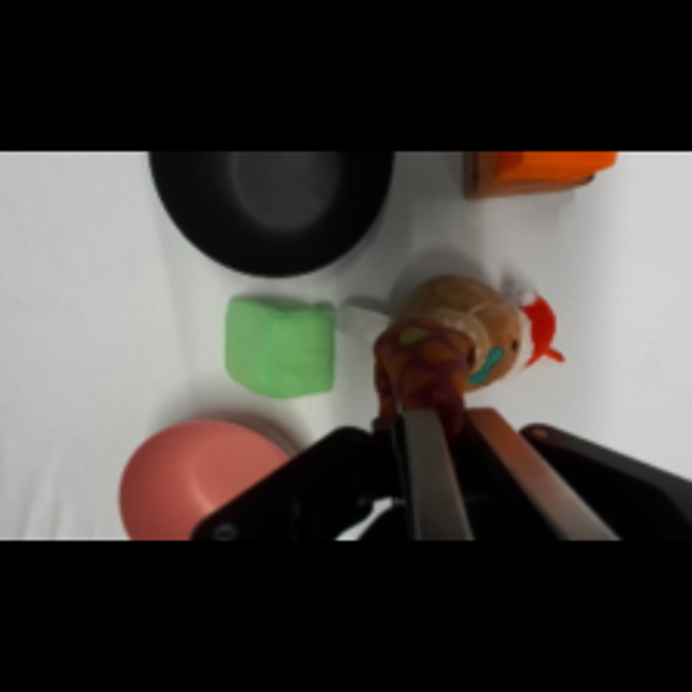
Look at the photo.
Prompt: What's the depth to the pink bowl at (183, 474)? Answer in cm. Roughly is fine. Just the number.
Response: 38

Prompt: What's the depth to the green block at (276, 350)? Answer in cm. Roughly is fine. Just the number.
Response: 31

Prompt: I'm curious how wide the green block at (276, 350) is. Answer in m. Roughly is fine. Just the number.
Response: 0.09

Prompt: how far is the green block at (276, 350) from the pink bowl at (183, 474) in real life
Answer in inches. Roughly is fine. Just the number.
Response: 7

